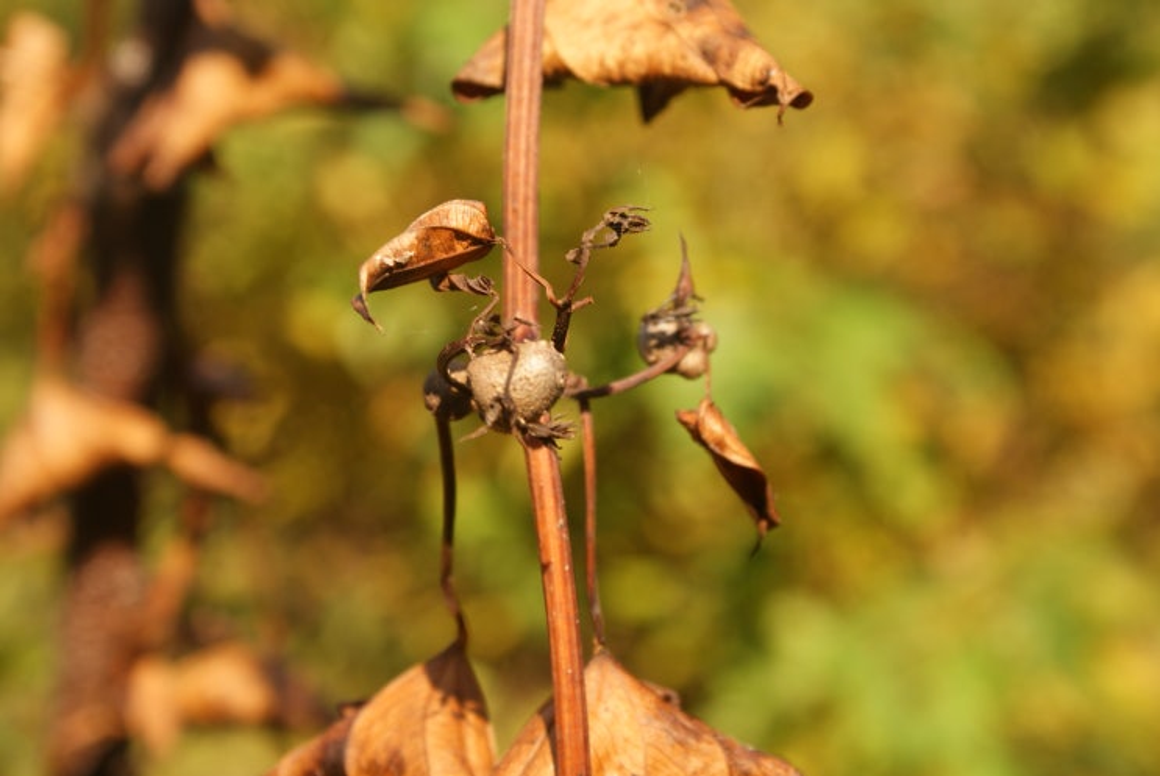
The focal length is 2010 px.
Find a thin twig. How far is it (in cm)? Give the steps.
Position in the image: (592, 520)
Opposite edges: (586, 398), (598, 648)
Apparent size = √((598 - 586)² + (648 - 398)²) = 250 px
Actual size ≈ 2.7 cm
Distance = focal length · actual size / apparent size = 2010 · 2.7 / 250 = 21.7 cm
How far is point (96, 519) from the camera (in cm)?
36.3
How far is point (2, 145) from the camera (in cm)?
33.3
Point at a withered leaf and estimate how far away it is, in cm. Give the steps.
Position in the image: (426, 250)
Opposite edges: (352, 300), (486, 214)
Apparent size = √((486 - 352)² + (300 - 214)²) = 159 px
Actual size ≈ 1.5 cm
Distance = focal length · actual size / apparent size = 2010 · 1.5 / 159 = 19.0 cm
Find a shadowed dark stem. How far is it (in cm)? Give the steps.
Position in the image: (448, 526)
Opposite edges: (441, 414), (456, 642)
Apparent size = √((456 - 441)² + (642 - 414)²) = 228 px
Actual size ≈ 2.4 cm
Distance = focal length · actual size / apparent size = 2010 · 2.4 / 228 = 21.2 cm
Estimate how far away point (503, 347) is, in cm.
19.9
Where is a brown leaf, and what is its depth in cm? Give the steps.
Position in the image: (216, 100)
Opposite edges: (110, 160), (300, 56)
Apparent size = √((300 - 110)² + (160 - 56)²) = 217 px
Actual size ≈ 3.4 cm
Distance = focal length · actual size / apparent size = 2010 · 3.4 / 217 = 31.5 cm
